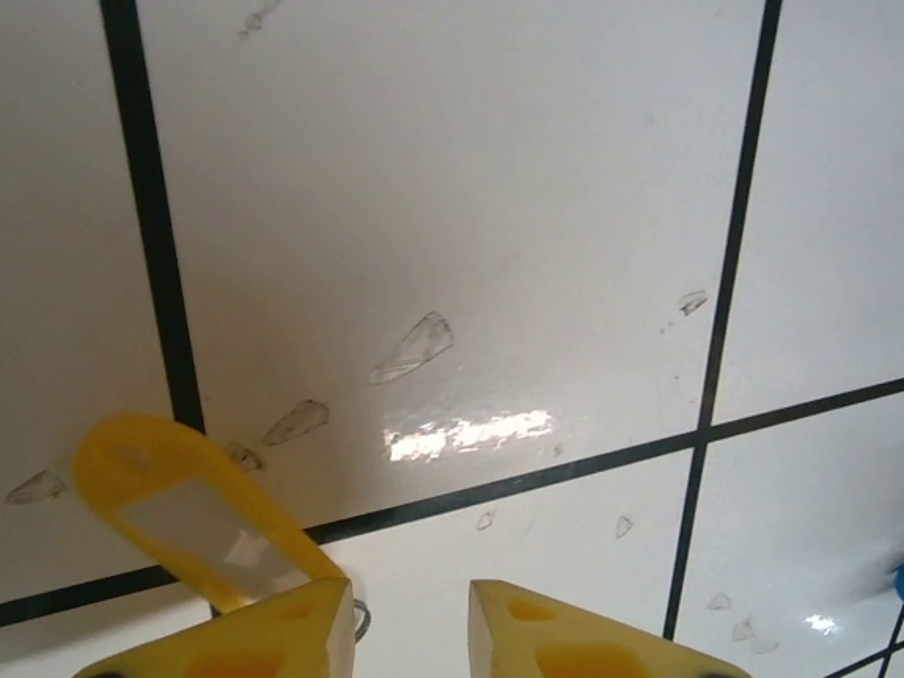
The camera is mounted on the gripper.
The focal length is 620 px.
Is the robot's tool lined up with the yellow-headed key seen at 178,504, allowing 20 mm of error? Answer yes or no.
no

